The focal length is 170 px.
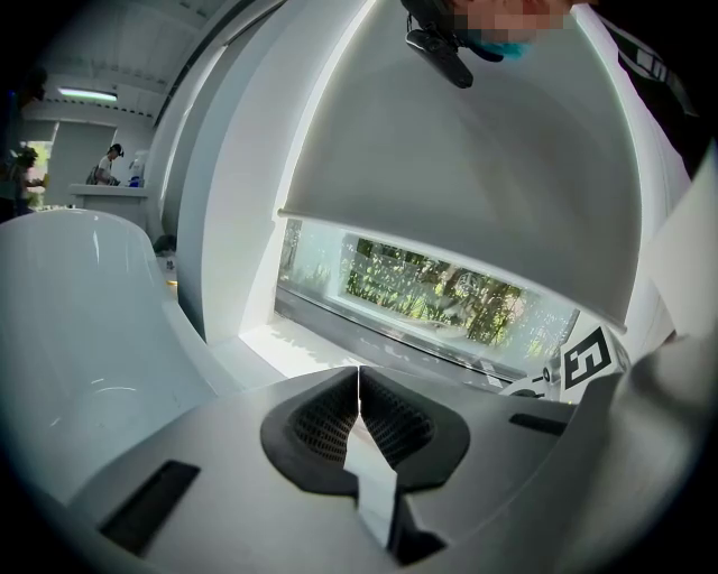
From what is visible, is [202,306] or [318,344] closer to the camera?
[202,306]

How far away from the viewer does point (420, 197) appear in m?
0.258

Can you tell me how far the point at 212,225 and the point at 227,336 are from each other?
262mm

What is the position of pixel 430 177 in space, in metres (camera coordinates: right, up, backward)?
(0.120, 0.185, -0.247)

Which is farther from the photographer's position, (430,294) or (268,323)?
(430,294)

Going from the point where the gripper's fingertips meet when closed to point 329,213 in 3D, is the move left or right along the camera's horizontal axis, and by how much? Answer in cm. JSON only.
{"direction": "left", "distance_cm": 6.9}

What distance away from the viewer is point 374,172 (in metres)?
0.281

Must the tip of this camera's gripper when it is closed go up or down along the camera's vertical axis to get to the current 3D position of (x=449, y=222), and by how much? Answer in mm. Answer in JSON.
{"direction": "up", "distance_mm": 157}

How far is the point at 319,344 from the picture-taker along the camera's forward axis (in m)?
0.449

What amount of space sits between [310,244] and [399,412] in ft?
2.422

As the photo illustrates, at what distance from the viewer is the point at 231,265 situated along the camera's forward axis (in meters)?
0.315

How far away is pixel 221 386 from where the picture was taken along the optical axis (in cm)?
14.9

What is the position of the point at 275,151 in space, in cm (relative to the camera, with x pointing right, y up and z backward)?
(-18.9, 30.4, -30.0)

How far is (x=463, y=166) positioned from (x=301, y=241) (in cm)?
67.5

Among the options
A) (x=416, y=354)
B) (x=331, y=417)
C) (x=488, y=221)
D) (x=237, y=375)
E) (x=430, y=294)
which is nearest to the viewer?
(x=331, y=417)

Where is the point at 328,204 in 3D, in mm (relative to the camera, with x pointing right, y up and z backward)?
(-64, 168, -324)

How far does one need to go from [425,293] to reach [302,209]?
564 mm

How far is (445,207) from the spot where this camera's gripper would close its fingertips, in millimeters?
263

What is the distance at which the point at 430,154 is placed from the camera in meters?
0.239

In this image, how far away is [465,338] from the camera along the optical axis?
0.557m

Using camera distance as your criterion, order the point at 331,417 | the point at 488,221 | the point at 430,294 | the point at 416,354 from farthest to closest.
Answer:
the point at 430,294 → the point at 416,354 → the point at 488,221 → the point at 331,417

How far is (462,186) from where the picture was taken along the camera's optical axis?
22.9cm

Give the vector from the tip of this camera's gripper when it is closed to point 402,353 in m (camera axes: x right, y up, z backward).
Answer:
(0.105, -0.124, -0.312)

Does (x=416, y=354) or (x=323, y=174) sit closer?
(x=323, y=174)

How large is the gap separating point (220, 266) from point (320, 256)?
44.5 centimetres

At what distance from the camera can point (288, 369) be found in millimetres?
335

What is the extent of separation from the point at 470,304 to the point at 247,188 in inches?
31.06
